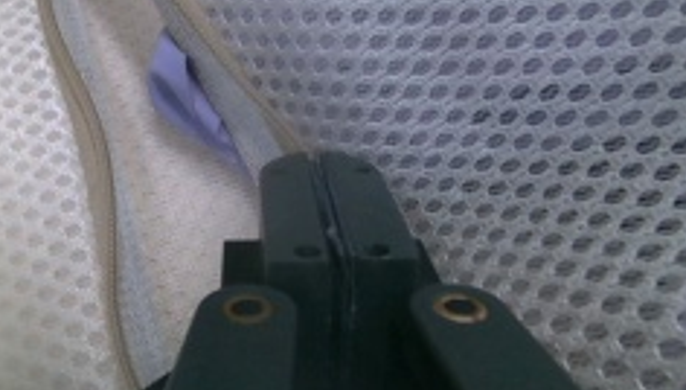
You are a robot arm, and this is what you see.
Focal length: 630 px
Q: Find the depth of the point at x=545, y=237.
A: 10.9 cm
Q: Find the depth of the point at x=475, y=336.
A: 7.1 cm
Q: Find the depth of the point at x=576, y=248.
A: 10.6 cm
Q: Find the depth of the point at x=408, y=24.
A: 11.4 cm
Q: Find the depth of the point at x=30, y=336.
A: 11.9 cm
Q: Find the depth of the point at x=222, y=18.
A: 13.6 cm
